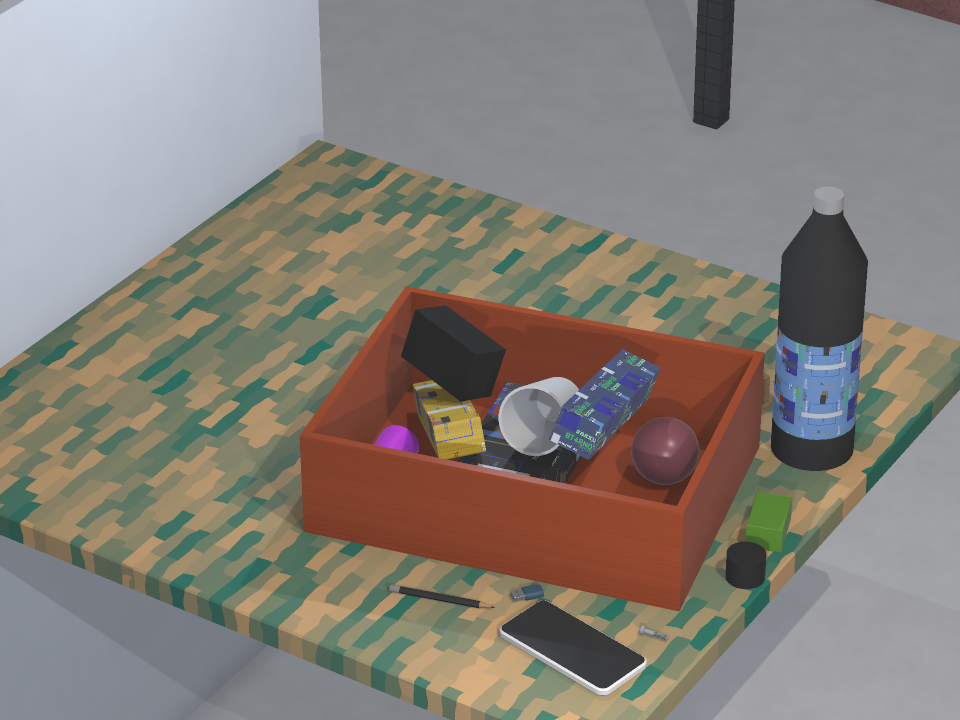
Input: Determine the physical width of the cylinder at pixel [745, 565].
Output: 0.04 m.
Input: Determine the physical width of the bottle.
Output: 0.09 m.
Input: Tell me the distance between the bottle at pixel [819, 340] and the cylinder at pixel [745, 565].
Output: 0.26 m.
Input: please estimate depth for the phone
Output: 2.88 m.
